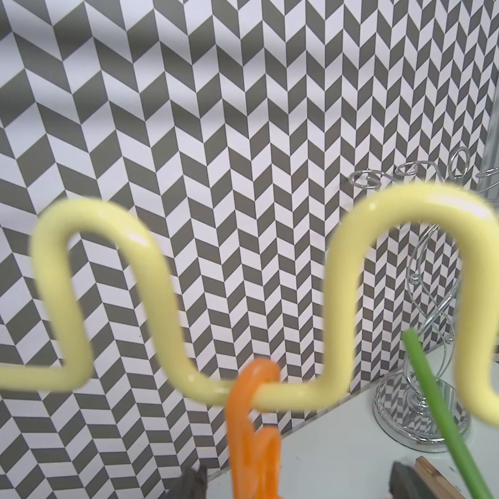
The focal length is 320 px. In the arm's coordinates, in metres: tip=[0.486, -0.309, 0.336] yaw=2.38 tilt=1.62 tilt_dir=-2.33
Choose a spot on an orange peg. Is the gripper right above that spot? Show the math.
Orange peg: at (262, 476)
Spot straight below the gripper: (281, 473)
Gap right in the picture ~ -0.005 m
Gap up in the picture ~ -0.011 m
Picture right, in the arm's axes = (cos(yaw), sin(yaw)) = (cos(2.38), sin(2.38)) = (-0.724, 0.690)
Picture up, in the arm's axes = (-sin(yaw), cos(yaw)) = (-0.690, -0.724)
Move = gap right * picture right + gap up * picture up = -0.005 * (-0.724, 0.690) + (-0.011) * (-0.690, -0.724) = (0.011, 0.005) m
Target = tip + move = (0.486, -0.309) + (0.011, 0.005) = (0.497, -0.304) m
Length of the move = sqrt(0.011**2 + 0.005**2) = 0.012 m
Lined up (within 0.02 m)? 0.012 < 0.02, so yes
